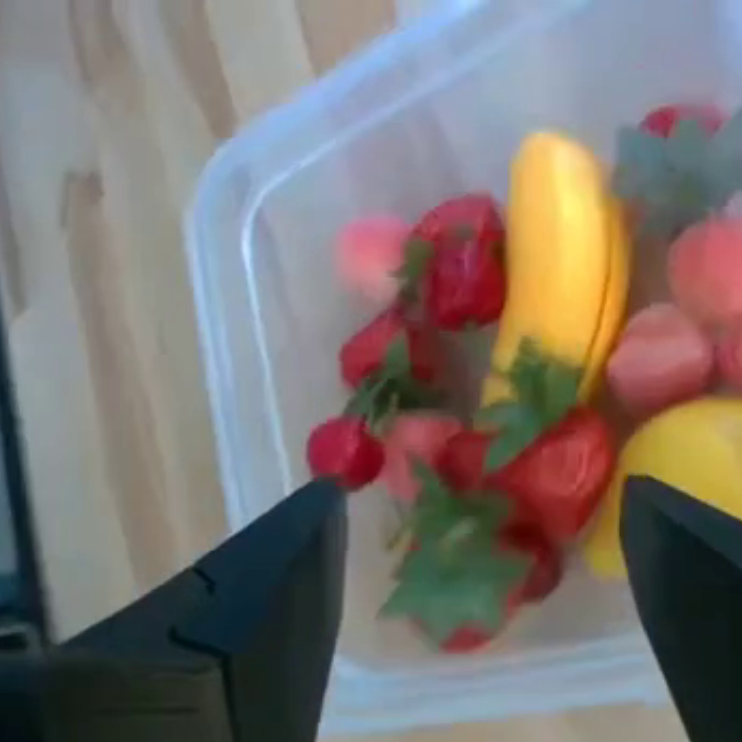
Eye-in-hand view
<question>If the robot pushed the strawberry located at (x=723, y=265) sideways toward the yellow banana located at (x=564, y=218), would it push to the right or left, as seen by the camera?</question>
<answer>left</answer>
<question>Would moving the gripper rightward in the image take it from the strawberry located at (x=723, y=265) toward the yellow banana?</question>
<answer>no</answer>
